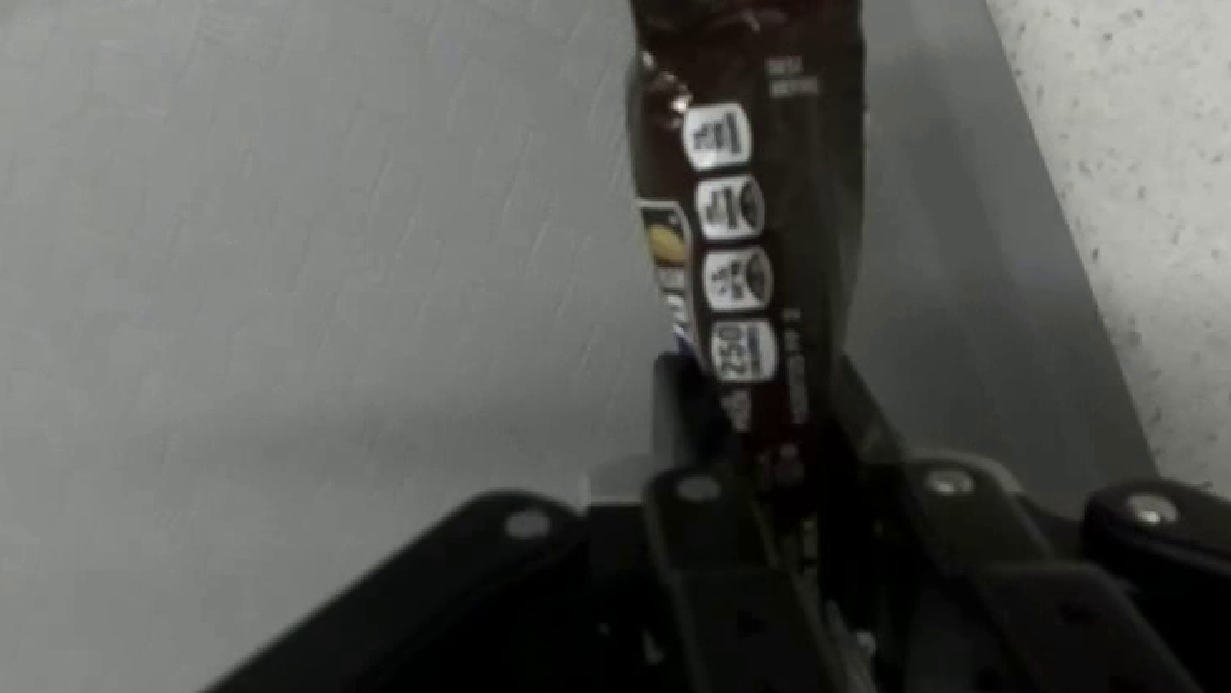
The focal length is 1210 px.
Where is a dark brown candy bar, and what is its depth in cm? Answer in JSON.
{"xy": [749, 30], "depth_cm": 13.3}
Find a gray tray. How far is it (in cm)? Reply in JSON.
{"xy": [57, 274], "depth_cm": 23.8}
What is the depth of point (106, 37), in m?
0.229
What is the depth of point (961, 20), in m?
0.211
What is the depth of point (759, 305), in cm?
13.9
